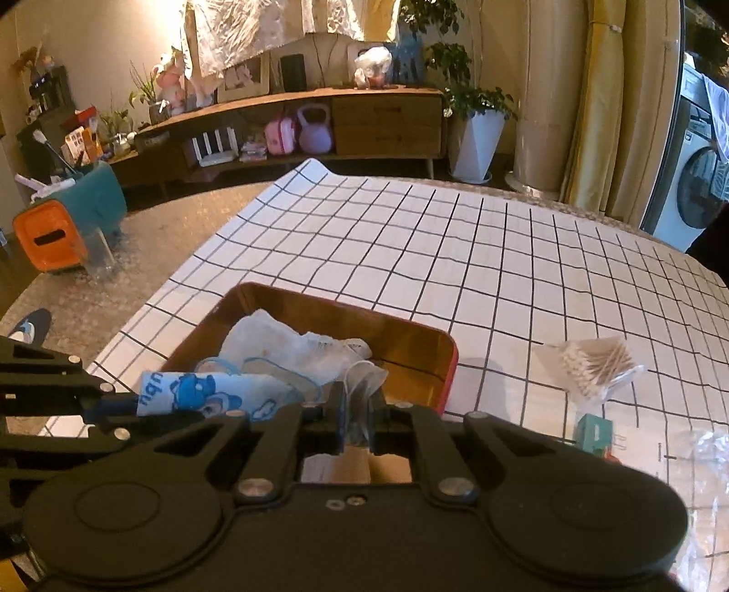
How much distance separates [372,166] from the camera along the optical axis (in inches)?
61.95

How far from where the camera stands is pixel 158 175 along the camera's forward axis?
149.5 cm

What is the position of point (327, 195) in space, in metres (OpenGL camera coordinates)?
(-0.053, 0.169, -0.482)

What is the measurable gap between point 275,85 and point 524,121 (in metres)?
1.222

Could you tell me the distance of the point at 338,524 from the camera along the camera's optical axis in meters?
0.047

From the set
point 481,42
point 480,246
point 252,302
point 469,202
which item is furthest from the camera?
point 481,42

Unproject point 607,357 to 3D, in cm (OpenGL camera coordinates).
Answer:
(21.0, -4.2, -23.4)

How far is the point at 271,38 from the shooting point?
117.1 cm

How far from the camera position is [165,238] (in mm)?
440

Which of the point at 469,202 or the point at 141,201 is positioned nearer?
the point at 469,202

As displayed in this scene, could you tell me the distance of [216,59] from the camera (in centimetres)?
121.8

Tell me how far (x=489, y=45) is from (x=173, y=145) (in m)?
1.620

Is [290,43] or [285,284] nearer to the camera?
[285,284]

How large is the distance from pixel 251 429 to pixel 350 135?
1.536 metres

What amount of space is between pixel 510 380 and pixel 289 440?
0.771 ft

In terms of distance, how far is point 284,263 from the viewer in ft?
1.237

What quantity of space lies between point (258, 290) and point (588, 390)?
11.06 inches

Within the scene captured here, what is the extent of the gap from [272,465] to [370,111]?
152.9 centimetres

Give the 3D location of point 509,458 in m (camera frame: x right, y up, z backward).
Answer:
(0.031, -0.032, -0.062)

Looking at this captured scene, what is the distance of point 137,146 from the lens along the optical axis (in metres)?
1.368

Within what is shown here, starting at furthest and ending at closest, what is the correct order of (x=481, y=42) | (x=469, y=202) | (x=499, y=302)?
(x=481, y=42), (x=469, y=202), (x=499, y=302)

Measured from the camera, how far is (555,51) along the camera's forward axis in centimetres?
90.0
